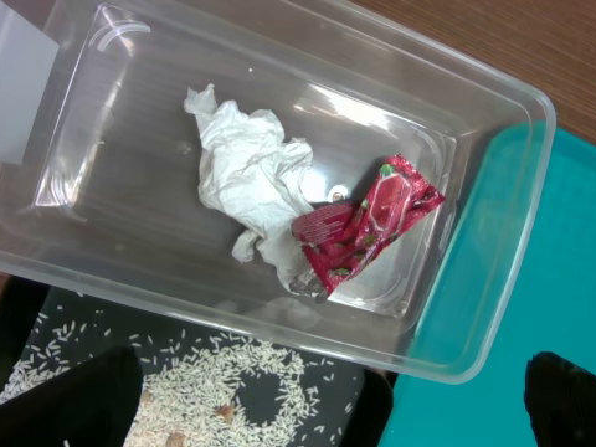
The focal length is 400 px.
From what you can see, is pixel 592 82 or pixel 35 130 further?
pixel 592 82

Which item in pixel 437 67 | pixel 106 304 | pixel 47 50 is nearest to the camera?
pixel 437 67

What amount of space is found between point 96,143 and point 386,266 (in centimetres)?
23.7

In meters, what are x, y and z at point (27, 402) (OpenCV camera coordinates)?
(-0.043, 0.029, 0.069)

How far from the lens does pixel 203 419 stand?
31.5 centimetres

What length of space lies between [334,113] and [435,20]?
0.123 meters

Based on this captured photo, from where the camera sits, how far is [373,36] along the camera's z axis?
229mm

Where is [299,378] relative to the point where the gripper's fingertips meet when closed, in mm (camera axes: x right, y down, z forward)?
(-6, 90, 229)

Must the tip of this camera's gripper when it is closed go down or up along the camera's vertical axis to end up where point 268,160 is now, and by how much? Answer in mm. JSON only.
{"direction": "up", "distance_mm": 76}

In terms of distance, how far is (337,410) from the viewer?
329mm

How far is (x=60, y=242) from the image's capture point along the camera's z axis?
29.7cm

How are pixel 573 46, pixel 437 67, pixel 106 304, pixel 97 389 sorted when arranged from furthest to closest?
pixel 573 46 → pixel 106 304 → pixel 437 67 → pixel 97 389

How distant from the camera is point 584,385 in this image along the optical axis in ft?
0.231

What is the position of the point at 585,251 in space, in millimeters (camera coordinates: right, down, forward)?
(269, 26, 350)

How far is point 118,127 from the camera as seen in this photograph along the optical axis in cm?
30.2

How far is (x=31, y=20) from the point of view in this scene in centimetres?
24.3

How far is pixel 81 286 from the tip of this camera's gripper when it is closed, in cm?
16.0

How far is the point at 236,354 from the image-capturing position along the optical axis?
31.7 cm

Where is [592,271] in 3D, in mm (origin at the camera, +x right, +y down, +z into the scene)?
(278, 45, 352)

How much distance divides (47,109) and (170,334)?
0.176 metres

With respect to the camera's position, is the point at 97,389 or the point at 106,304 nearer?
the point at 97,389

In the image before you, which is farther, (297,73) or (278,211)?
(297,73)

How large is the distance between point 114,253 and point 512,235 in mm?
272

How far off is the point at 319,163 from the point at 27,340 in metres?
0.246

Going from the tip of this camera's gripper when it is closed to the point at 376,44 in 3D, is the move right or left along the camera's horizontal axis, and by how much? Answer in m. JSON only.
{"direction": "right", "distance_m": 0.039}

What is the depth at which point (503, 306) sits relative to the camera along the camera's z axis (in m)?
0.230

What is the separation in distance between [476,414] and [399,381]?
0.085m
